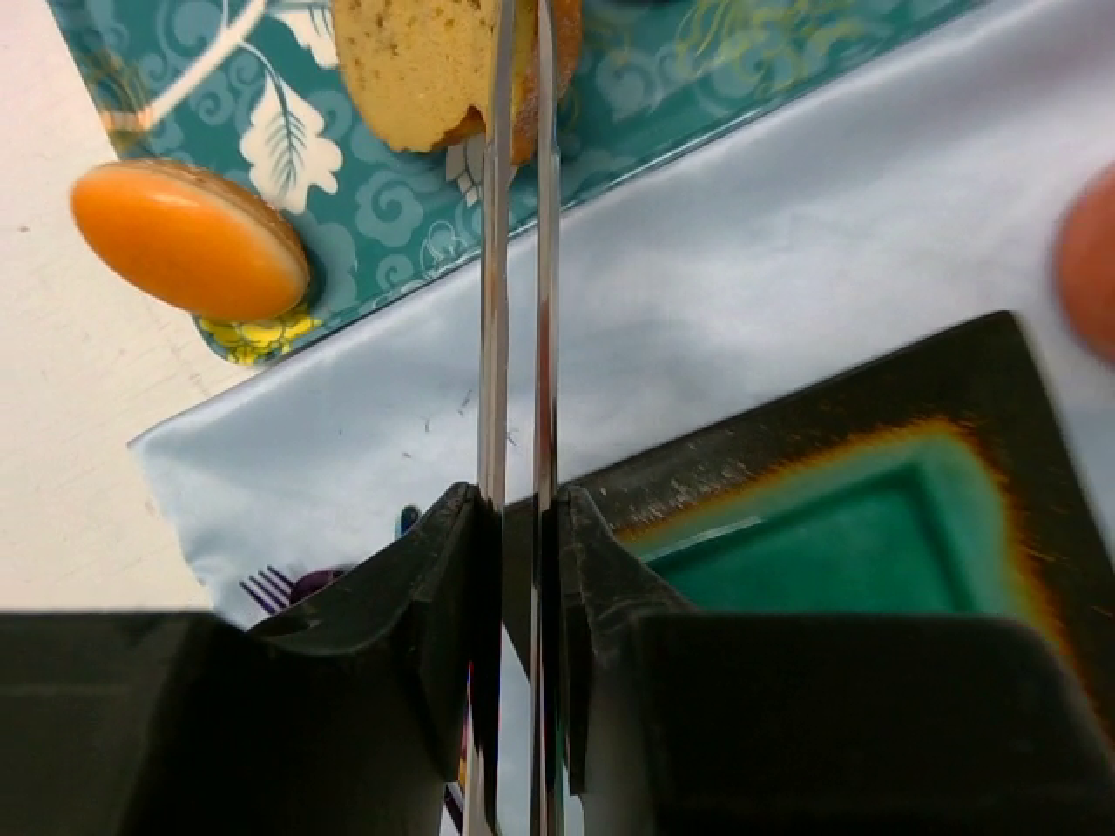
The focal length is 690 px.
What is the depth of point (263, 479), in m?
0.296
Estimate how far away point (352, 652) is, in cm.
6.1
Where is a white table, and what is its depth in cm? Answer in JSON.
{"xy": [53, 436], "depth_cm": 31.8}
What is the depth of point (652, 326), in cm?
26.2
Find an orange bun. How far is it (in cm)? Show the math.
Position in the image: (190, 239)
Opposite edges: (160, 298), (220, 176)
Span in pixels = √((220 − 160)² + (298 − 176)²) = 136 px
Actual span ≈ 5.2 cm
Distance from the camera = focal length × actual span / span in pixels = 690 × 5.2 / 136 = 26.4 cm
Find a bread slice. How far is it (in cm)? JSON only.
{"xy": [420, 68], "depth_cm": 23.4}
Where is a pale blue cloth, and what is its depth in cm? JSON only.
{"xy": [786, 262], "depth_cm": 25.2}
